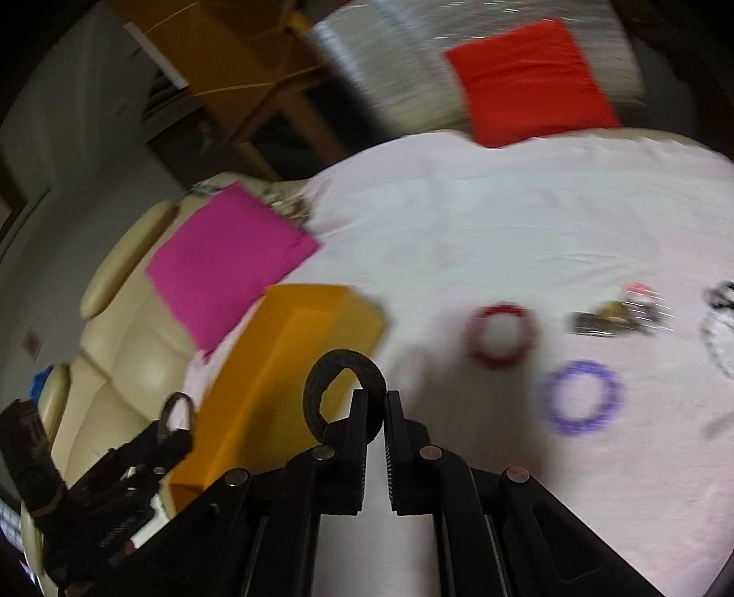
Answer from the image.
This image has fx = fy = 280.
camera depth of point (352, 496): 6.4 centimeters
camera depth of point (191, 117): 305.9 centimeters
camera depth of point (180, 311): 58.0 centimeters
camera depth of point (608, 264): 18.2 centimeters
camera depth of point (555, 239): 23.6 centimeters
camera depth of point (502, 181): 36.1 centimeters
